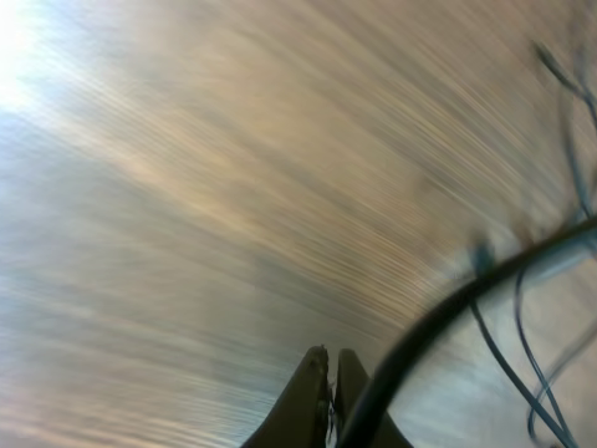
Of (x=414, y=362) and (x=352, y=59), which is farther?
(x=414, y=362)

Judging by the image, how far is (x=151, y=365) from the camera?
0.796 feet

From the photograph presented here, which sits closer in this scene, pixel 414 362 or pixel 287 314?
pixel 287 314

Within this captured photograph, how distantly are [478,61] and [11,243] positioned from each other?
0.298 meters

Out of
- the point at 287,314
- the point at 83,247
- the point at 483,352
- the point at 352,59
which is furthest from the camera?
the point at 483,352

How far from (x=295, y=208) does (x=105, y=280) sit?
0.112 metres

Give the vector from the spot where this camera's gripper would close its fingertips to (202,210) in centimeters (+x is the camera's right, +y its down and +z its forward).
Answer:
(-6.1, -4.1, 13.8)

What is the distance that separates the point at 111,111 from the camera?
8.23 inches

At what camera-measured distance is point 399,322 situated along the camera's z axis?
29.5 centimetres

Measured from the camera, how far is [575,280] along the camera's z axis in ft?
1.156

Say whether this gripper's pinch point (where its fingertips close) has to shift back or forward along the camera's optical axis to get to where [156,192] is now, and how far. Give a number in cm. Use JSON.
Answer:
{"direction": "forward", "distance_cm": 12.9}

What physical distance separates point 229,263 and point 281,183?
5.7cm

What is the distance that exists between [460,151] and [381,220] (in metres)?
0.079

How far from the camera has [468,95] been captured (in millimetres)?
273

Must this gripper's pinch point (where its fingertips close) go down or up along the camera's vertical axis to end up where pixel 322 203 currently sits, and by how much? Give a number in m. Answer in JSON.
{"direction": "up", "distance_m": 0.047}

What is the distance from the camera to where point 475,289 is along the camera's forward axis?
31.3cm

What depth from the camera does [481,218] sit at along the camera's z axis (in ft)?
0.985

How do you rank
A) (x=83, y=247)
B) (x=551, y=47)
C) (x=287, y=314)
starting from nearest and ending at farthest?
(x=83, y=247) < (x=287, y=314) < (x=551, y=47)

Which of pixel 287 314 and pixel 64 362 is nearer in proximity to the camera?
pixel 64 362

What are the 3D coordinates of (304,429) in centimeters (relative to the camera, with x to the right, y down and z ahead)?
(0.1, 3.0, 5.9)

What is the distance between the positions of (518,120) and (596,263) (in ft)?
0.583

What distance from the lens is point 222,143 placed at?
0.229 m

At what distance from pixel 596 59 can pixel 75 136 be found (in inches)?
14.80

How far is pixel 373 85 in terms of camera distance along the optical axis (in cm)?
25.0

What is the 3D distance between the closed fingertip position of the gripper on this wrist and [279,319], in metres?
0.171

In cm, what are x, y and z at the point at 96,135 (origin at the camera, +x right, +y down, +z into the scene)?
(-10.0, -4.4, 20.9)

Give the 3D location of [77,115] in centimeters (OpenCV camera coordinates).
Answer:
(-10.6, -5.3, 20.5)
